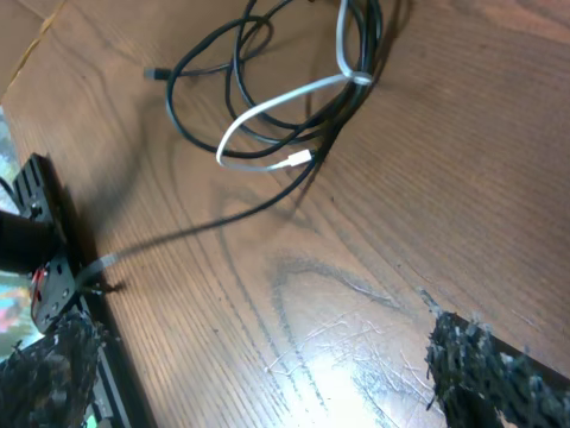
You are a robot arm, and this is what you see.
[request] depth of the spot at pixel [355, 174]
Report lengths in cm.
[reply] 28.0
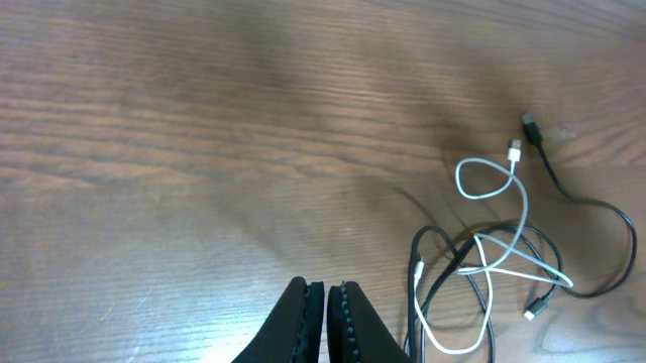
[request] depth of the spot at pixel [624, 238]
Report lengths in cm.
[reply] 45.2
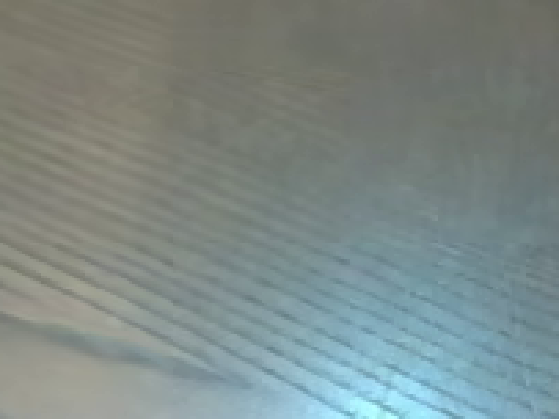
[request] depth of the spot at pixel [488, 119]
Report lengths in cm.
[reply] 29.2
